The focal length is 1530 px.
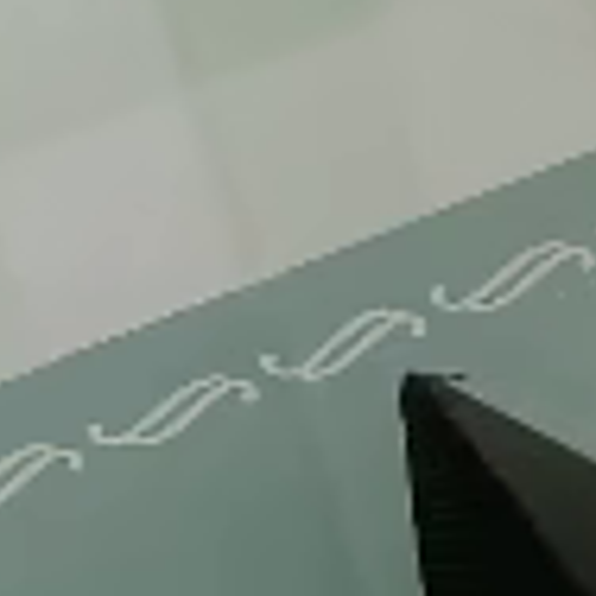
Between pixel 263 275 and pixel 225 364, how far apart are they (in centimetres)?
1.8

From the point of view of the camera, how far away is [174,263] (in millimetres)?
279

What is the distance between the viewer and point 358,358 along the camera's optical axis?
29.6 centimetres

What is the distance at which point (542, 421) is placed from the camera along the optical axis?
0.313 m

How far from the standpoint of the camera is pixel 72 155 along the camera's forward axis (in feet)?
0.874

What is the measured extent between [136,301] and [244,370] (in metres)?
0.026

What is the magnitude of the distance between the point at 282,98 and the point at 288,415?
0.203 feet

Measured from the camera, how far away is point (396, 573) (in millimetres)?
314

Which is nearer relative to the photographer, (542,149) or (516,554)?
(516,554)

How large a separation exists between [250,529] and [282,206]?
2.57 inches

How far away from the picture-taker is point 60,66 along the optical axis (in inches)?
10.26

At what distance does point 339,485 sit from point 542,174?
0.072m

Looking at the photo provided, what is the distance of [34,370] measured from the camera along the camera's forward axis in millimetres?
277

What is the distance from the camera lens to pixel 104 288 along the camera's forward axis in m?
0.276

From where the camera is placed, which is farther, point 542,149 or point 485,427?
point 542,149

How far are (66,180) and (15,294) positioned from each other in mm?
23

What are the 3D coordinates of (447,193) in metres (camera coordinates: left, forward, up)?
(-0.028, 0.291, 0.020)

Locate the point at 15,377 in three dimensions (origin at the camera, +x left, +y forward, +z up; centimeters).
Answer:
(5.1, 27.7, -1.5)

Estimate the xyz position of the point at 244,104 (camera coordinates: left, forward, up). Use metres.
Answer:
(0.010, 0.273, 0.035)

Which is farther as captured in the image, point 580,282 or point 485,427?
point 580,282

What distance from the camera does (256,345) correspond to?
11.38 inches
